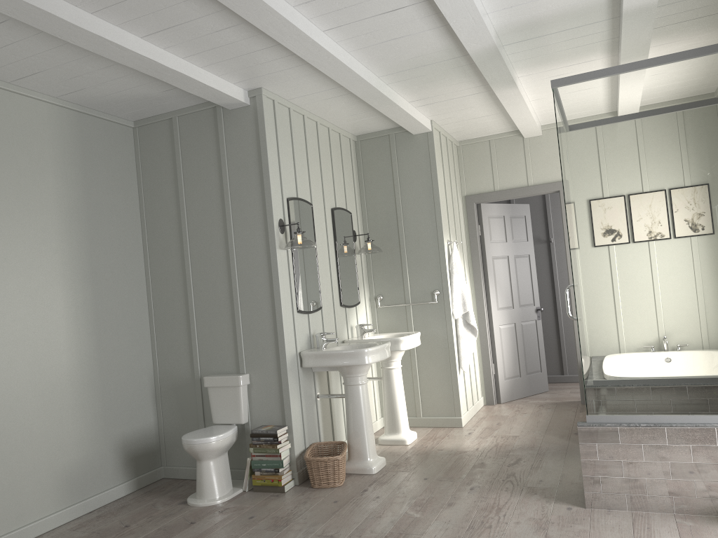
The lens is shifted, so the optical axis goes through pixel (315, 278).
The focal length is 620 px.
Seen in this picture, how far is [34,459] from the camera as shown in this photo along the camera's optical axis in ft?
12.4

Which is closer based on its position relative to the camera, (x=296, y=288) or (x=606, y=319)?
(x=606, y=319)

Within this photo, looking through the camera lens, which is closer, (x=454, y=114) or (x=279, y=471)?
(x=279, y=471)

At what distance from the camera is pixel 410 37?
3.72m

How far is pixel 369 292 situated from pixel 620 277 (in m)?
2.81

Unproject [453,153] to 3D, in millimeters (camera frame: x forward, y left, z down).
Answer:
(6319, -1405, -1275)

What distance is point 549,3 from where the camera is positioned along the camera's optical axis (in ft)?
11.2

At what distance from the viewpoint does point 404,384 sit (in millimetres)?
5772

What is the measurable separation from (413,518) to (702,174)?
2.37 metres

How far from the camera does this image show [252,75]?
13.4ft

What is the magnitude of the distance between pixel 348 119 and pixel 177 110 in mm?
1499

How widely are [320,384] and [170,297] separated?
4.34 feet

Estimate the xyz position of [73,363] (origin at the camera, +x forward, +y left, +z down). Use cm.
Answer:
(410, 161, 56)

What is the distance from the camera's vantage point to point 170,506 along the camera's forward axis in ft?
13.3

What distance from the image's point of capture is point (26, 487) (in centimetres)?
370

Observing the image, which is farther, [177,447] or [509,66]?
[177,447]

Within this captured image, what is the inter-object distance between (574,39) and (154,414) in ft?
13.0

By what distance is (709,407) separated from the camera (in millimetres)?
3149

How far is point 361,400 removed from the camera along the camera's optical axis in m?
4.45

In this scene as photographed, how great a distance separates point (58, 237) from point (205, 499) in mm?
1983

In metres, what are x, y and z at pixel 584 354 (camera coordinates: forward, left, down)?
(3.40, -1.47, 0.41)

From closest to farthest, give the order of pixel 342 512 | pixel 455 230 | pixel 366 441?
1. pixel 342 512
2. pixel 366 441
3. pixel 455 230

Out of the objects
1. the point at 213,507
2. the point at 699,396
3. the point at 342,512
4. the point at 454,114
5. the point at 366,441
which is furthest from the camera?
the point at 454,114
